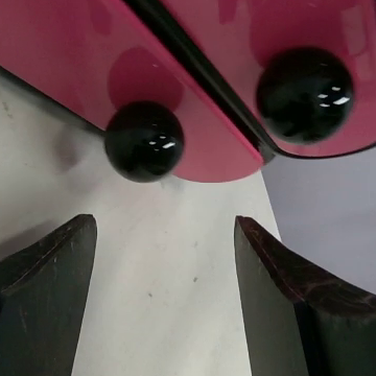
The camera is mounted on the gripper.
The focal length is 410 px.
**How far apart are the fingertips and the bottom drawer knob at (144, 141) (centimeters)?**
3.1 centimeters

